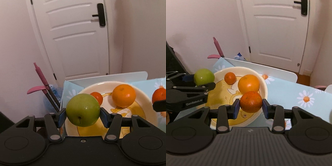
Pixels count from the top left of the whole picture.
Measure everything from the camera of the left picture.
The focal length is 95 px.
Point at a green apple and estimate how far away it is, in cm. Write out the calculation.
Position in the image: (83, 110)
Edges: (65, 110), (100, 110)
Size in pixels = 100 - 65 = 35 px
Actual size ≈ 4.9 cm
Depth = focal length × actual size / size in pixels = 95 × 4.9 / 35 = 13.3 cm
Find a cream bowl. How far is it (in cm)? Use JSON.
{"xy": [146, 98], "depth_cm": 18.8}
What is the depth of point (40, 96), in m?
0.955
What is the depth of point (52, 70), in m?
1.220
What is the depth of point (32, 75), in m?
0.833
